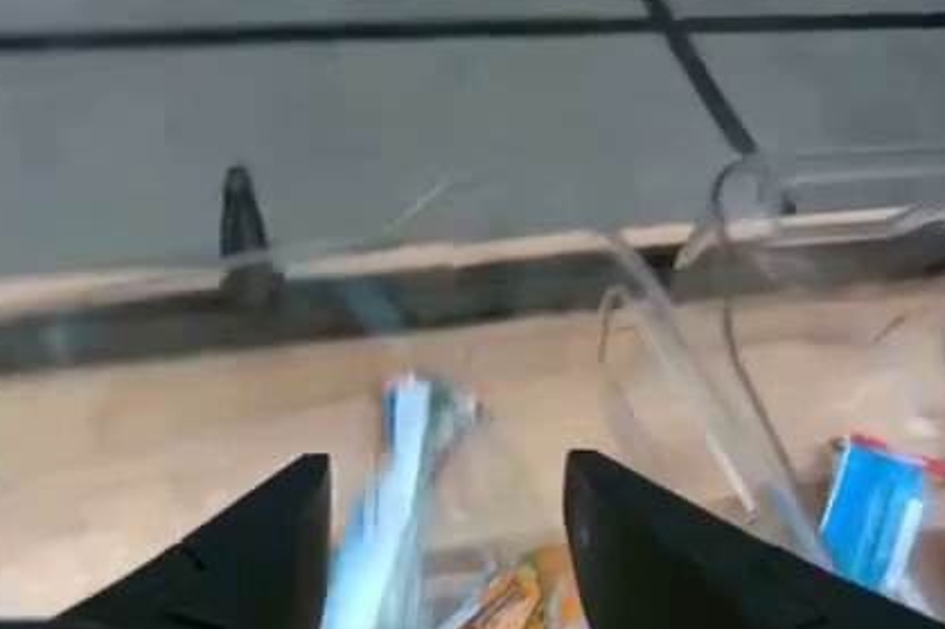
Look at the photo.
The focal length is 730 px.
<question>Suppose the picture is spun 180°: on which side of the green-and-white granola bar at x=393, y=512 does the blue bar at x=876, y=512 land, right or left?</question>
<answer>Left</answer>
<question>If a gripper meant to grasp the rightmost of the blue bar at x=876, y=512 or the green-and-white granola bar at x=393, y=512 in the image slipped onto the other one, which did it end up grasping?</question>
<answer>The green-and-white granola bar</answer>
